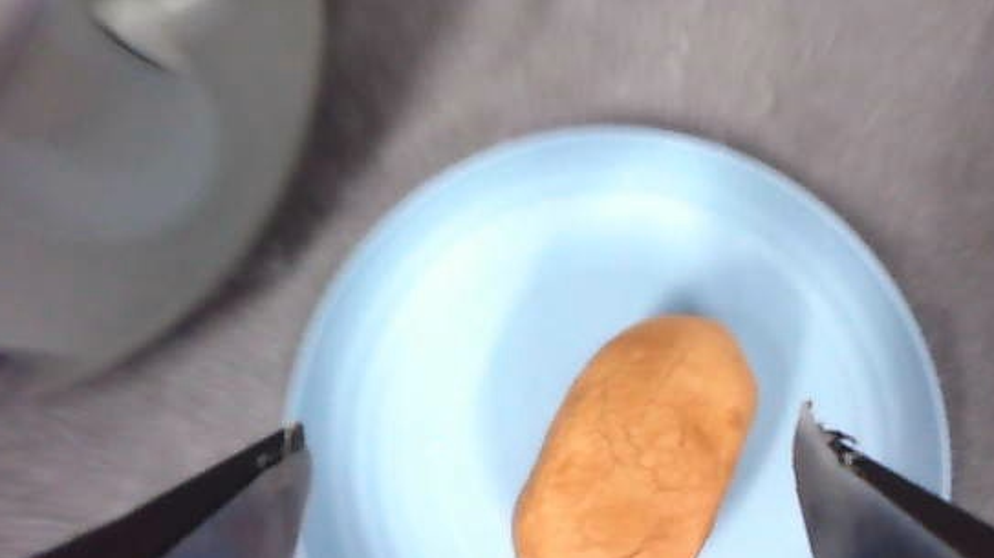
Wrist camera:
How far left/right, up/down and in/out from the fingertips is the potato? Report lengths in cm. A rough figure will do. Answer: 2 to the right / 5 down / 7 forward
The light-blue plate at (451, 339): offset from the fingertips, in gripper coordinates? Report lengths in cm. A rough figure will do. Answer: 4 to the left / 5 down / 14 forward
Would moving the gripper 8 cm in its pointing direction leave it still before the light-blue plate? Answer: yes
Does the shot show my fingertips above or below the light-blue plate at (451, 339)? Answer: below
